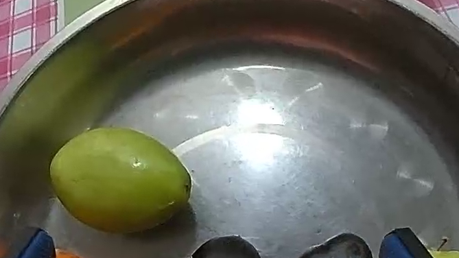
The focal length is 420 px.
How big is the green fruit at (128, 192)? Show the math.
Physical size ≈ 4.2 cm
Edges: (81, 134), (155, 225)
Size in the image = √((155 − 81)² + (225 − 134)²) = 117 px
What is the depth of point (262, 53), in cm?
17.9
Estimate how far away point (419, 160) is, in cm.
15.7
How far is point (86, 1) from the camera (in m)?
0.209
